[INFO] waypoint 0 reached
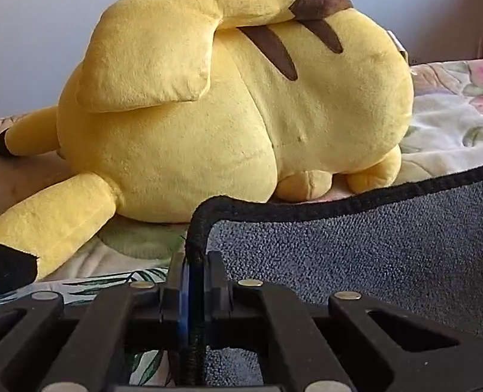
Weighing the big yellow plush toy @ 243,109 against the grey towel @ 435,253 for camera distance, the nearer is the grey towel.
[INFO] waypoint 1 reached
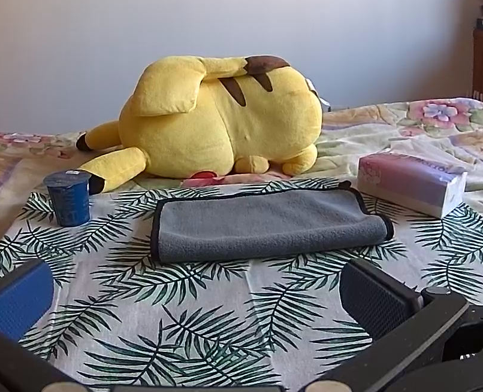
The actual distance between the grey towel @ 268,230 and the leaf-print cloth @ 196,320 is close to 184 mm.
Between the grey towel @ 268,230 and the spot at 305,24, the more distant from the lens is the spot at 305,24.
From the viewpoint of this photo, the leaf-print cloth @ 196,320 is 409 mm away.
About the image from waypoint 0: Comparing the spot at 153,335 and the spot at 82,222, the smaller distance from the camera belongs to the spot at 153,335.
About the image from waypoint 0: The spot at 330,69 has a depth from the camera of 425 mm.
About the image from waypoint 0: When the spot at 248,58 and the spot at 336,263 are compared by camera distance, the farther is the spot at 248,58.
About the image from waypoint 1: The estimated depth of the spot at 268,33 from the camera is 1728 mm.
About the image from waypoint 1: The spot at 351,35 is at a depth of 1758 mm.
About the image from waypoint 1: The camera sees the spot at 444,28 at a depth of 1773 mm.
